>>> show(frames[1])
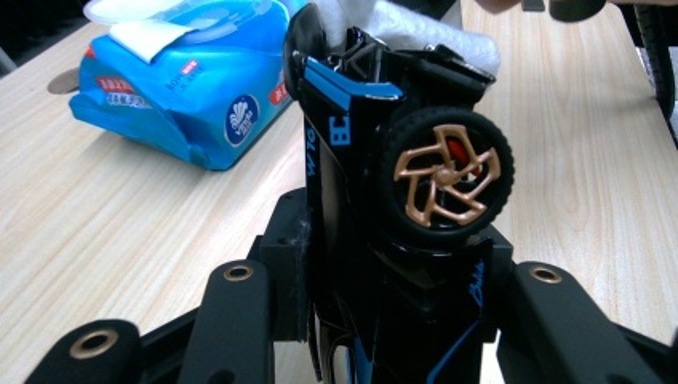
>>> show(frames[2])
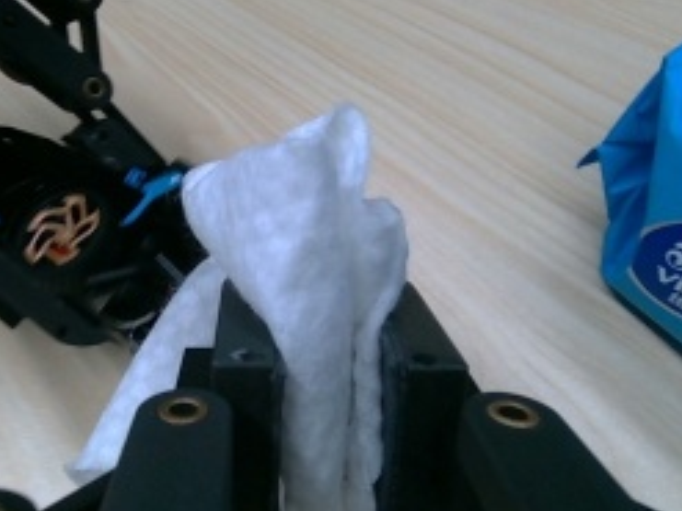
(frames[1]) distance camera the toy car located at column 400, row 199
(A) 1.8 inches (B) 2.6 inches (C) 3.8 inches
(B)
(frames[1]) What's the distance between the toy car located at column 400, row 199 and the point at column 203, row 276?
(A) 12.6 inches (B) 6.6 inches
(B)
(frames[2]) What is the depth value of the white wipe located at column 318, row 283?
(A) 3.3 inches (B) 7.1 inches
(A)
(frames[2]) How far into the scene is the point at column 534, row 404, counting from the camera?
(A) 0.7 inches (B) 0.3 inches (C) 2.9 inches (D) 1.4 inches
(C)
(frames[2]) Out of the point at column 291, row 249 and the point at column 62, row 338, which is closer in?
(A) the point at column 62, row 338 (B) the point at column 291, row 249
(B)
